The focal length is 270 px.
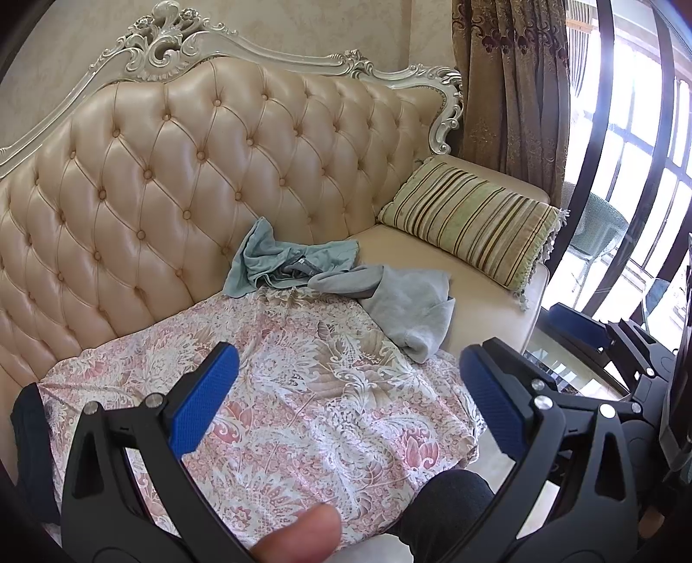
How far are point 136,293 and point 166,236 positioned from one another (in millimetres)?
165

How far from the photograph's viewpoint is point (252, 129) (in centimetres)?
54.3

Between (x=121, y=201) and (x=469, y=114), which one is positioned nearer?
(x=121, y=201)

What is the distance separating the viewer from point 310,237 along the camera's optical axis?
77.1 cm

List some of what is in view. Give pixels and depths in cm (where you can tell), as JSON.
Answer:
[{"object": "glass table", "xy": [562, 373]}, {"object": "striped cushion", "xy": [471, 216]}, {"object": "floral seat cover", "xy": [302, 389]}, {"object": "grey garment", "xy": [406, 303]}, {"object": "crumpled teal garment", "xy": [276, 259], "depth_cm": 64.6}, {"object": "dark cloth", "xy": [30, 433]}]

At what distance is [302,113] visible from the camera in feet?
1.993

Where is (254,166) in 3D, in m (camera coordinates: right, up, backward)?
(-0.219, 0.260, -0.582)

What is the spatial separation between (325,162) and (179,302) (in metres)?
0.542

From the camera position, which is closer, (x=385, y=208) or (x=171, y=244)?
(x=171, y=244)

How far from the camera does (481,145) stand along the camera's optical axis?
0.893 metres

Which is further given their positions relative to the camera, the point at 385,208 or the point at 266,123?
the point at 385,208

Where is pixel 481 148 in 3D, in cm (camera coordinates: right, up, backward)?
(54.7, 51.2, -89.9)

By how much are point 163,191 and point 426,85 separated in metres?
1.051

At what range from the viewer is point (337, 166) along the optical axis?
2.409 ft

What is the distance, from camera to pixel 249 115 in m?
0.527

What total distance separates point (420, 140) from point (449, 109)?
0.226 m

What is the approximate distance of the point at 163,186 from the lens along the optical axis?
18.41 inches

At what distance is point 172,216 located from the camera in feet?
1.652
